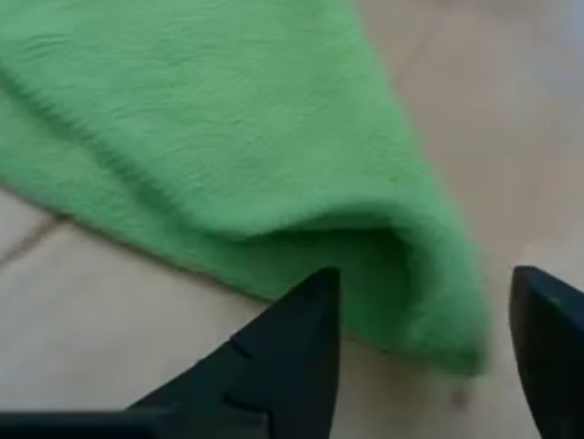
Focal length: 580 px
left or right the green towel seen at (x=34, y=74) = left
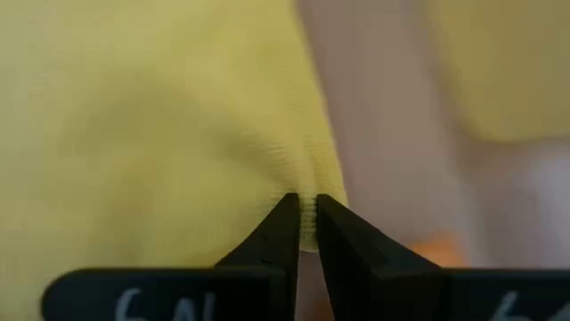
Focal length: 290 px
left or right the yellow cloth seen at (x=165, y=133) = left
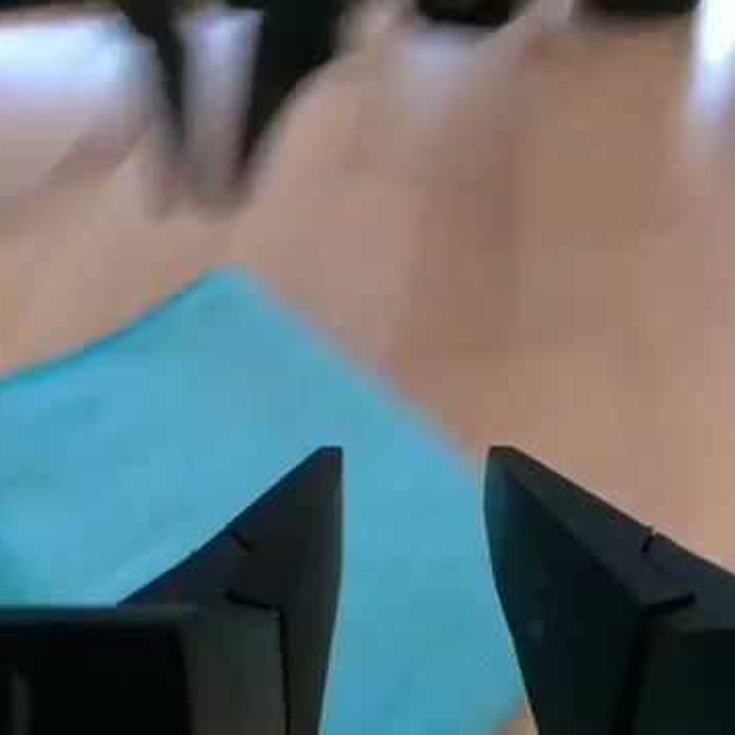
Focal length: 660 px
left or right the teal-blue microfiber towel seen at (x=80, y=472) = left
